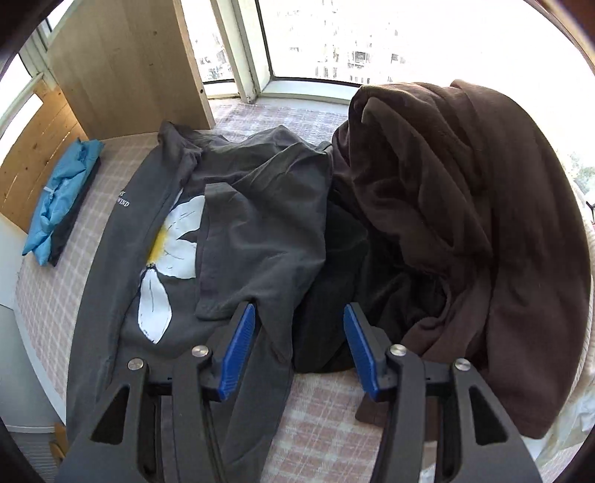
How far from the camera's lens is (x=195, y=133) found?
11.97 inches

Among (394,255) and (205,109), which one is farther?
(205,109)

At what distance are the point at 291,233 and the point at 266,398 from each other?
0.506 ft

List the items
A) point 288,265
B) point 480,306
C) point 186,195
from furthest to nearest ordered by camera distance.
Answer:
1. point 186,195
2. point 288,265
3. point 480,306

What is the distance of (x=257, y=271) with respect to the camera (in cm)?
19.9

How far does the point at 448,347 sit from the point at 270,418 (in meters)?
0.164

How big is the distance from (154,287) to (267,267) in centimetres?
14.5

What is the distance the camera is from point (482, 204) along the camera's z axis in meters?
0.136

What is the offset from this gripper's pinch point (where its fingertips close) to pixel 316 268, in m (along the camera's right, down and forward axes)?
(0.014, -0.018, 0.060)

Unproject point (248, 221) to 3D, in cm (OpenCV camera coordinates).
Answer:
(-4.8, -2.4, 22.2)

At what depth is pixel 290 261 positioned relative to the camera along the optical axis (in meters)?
0.189

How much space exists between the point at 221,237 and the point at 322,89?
292mm

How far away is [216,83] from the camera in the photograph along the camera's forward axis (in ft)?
1.138

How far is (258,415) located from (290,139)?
0.298 meters

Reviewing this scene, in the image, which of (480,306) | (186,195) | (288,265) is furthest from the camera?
(186,195)

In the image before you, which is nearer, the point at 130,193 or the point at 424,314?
the point at 424,314

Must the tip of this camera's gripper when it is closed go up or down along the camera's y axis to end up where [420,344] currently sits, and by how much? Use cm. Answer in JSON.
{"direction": "down", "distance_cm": 4.0}

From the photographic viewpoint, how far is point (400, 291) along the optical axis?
0.572 feet

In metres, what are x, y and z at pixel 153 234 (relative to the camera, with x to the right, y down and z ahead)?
(-0.181, -0.015, 0.246)

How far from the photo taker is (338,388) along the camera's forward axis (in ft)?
0.607

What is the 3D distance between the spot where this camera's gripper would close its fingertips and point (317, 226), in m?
0.094

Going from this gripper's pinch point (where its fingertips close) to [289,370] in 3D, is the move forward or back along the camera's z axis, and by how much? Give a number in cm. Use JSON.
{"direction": "forward", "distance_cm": 5.3}

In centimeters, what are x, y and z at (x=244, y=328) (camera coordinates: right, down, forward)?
(-2.3, 3.6, 9.2)

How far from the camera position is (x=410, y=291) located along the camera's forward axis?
0.556 feet

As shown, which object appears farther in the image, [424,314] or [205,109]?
[205,109]

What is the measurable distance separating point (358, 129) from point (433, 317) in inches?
6.95

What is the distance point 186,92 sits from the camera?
26.5 centimetres
